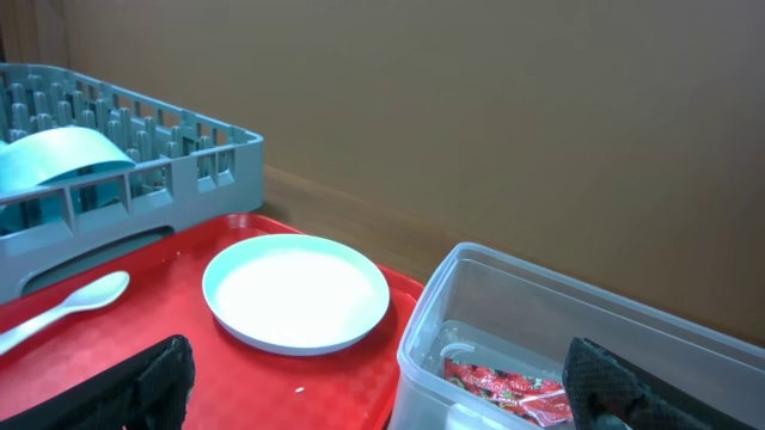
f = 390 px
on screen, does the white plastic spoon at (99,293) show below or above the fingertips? Above
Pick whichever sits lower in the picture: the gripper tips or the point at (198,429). The point at (198,429)
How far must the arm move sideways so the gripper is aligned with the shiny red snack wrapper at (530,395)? Right: 12.5 cm
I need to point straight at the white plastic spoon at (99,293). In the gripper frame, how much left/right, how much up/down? Left: 24.6 cm, then down: 13.2 cm
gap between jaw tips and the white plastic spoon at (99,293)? Approximately 34.6 cm
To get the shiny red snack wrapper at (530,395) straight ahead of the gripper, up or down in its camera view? Down
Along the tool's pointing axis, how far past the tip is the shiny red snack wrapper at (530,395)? Approximately 15.9 cm
